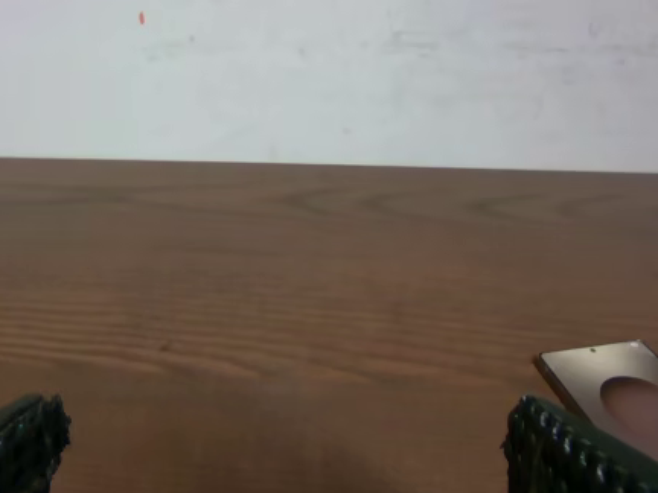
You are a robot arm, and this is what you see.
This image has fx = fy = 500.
> Distance of the white wall at x=314, y=66 from the lens?
a: 213 centimeters b: 54 centimeters c: 108 centimeters d: 27 centimeters
b: 54 centimeters
> Distance of pixel x=564, y=250 from the lens?
a: 46 centimeters b: 87 centimeters
a: 46 centimeters
> Distance of pixel x=15, y=362 from the lens?
a: 31 centimeters b: 20 centimeters c: 13 centimeters
a: 31 centimeters
> Distance of pixel x=306, y=203 from the lens?
a: 103 centimeters b: 52 centimeters c: 26 centimeters
b: 52 centimeters
> Distance of pixel x=532, y=251 from the lens?
a: 26 centimeters b: 46 centimeters
b: 46 centimeters
